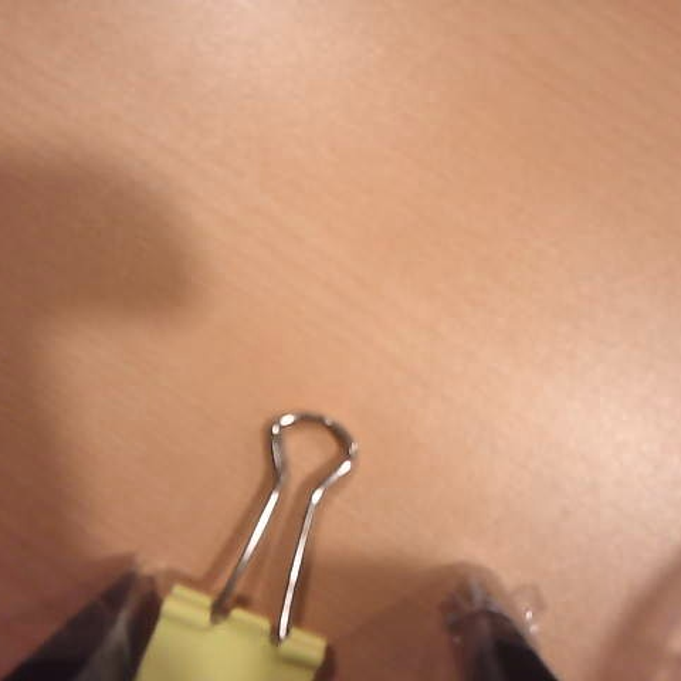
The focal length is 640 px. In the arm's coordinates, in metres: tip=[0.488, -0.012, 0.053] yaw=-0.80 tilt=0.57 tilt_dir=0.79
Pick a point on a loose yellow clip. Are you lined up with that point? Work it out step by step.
Loose yellow clip: pixel (244, 646)
Where the gripper would land: (300, 594)
Error right in the picture ~ -0.008 m
Error up in the picture ~ -0.006 m
Picture right, in the arm's axes = (cos(yaw), sin(yaw)) = (cos(-0.80), sin(-0.80)) = (0.697, -0.717)
Picture up, in the arm's axes = (-sin(yaw), cos(yaw)) = (0.717, 0.697)
Move = error right * picture right + error up * picture up = -0.008 * (0.697, -0.717) + (-0.006) * (0.717, 0.697) = (-0.010, 0.002) m
Target = tip + move = (0.488, -0.012) + (-0.010, 0.002) = (0.478, -0.010) m
Length of the move = sqrt((-0.010)**2 + 0.002**2) = 0.010 m
Lined up (within 0.02 m)? 0.010 < 0.02, so yes
